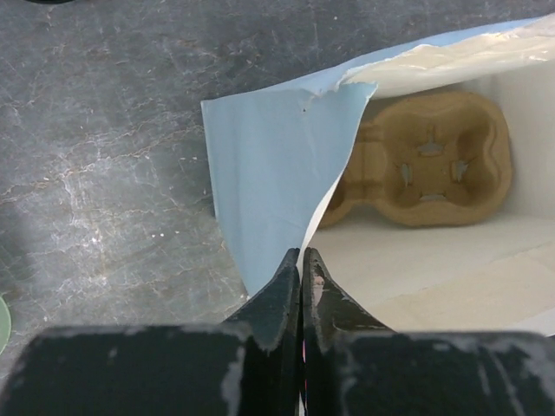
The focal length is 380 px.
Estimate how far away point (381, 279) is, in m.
0.221
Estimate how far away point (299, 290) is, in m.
0.102
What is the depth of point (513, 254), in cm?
22.3
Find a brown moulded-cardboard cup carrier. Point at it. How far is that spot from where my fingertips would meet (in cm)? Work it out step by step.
Where the fingertips would meet: at (302, 256), depth ≈ 14.9 cm
Brown moulded-cardboard cup carrier: at (428, 160), depth ≈ 29.8 cm
Forward = object depth − fingertip depth = 29.8 − 14.9 = 14.9 cm
Right of the fingertips ≈ 9.8 cm
Down from the fingertips ≈ -5.7 cm
Distance = √(forward² + right² + down²) = √(14.9² + 9.8² + (-5.7)²) = 18.7 cm
